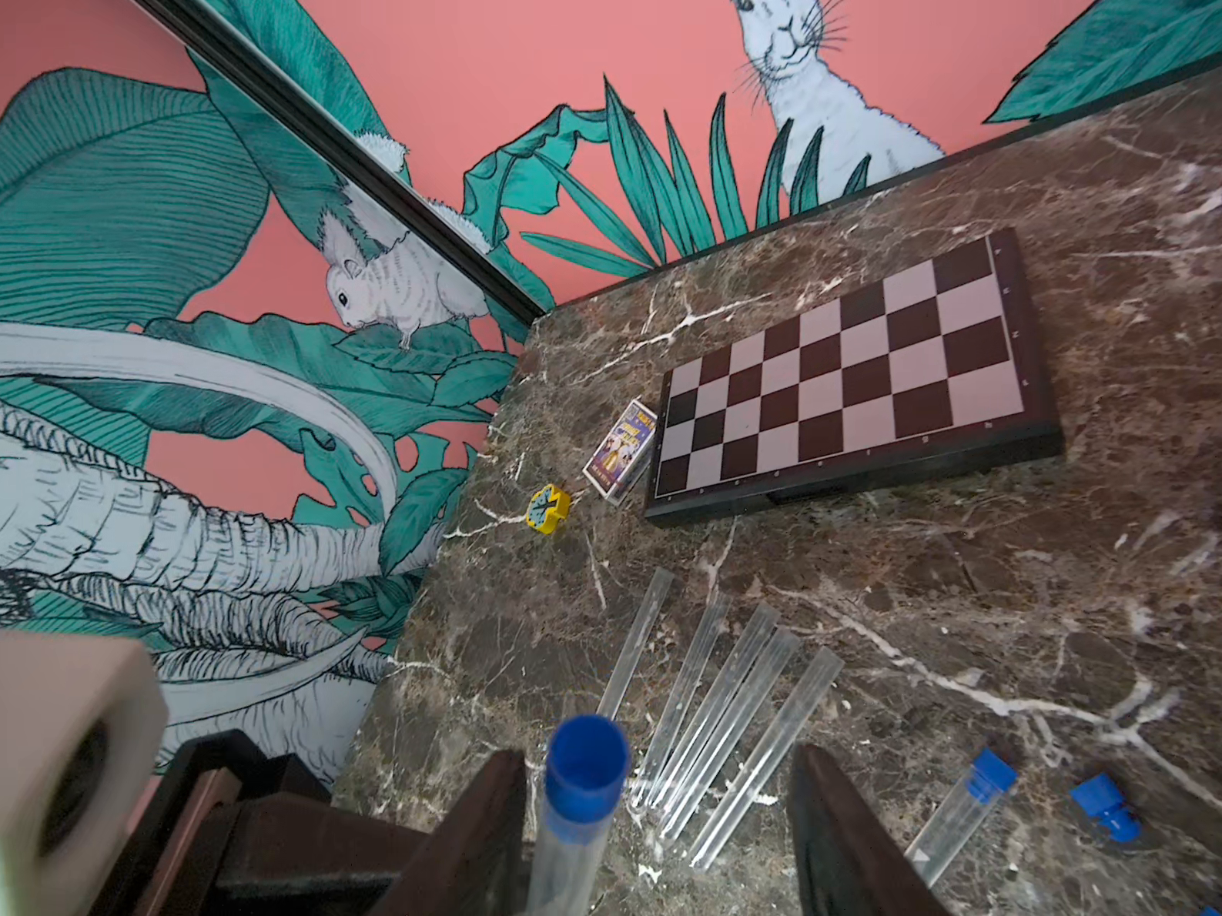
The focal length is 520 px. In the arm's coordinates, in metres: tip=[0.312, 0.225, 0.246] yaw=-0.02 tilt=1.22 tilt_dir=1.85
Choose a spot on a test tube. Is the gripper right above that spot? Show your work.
Test tube: pixel (782, 733)
Spot straight below the gripper: (966, 851)
Gap right in the picture ≈ -0.084 m
Gap up in the picture ≈ 0.058 m
Picture right, in the arm's axes = (cos(yaw), sin(yaw)) = (cos(-0.02), sin(-0.02)) = (1.000, -0.020)
Picture up, in the arm's axes = (-sin(yaw), cos(yaw)) = (0.020, 1.000)
Move = gap right × picture right + gap up × picture up = -0.084 × (1.000, -0.020) + 0.058 × (0.020, 1.000) = (-0.083, 0.060) m
Goal = tip + move = (0.312, 0.225) + (-0.083, 0.060) = (0.229, 0.285) m
Distance to move = √((-0.083)² + 0.060²) = 0.102 m
Lined up (within 0.02 m)? 0.102 ≥ 0.02, so no
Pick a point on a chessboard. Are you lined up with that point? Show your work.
Chessboard: pixel (890, 389)
Spot straight below the gripper: (966, 851)
Gap right in the picture ≈ 0.038 m, after correcting for the viewing angle (in raw pixels, the point is left of the landing spot)
Gap up in the picture ≈ 0.228 m
Picture right, in the arm's axes = (cos(yaw), sin(yaw)) = (cos(-0.02), sin(-0.02)) = (1.000, -0.020)
Picture up, in the arm's axes = (-sin(yaw), cos(yaw)) = (0.020, 1.000)
Move = gap right × picture right + gap up × picture up = 0.038 × (1.000, -0.020) + 0.228 × (0.020, 1.000) = (0.043, 0.227) m
Goal = tip + move = (0.312, 0.225) + (0.043, 0.227) = (0.355, 0.452) m
Distance to move = √(0.043² + 0.227²) = 0.231 m
Lined up (within 0.02 m)? 0.231 ≥ 0.02, so no
